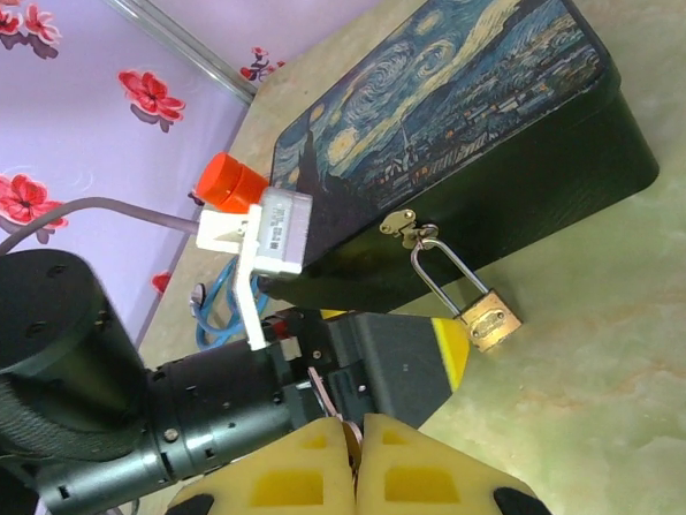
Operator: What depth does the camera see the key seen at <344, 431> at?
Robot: roughly 8.3 cm
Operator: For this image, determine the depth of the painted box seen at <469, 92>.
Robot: roughly 24.6 cm
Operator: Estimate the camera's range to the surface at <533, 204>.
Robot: roughly 24.8 cm
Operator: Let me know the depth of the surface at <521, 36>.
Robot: roughly 23.4 cm
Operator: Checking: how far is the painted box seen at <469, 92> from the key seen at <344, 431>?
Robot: roughly 21.5 cm
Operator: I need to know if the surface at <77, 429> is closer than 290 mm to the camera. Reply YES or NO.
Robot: YES
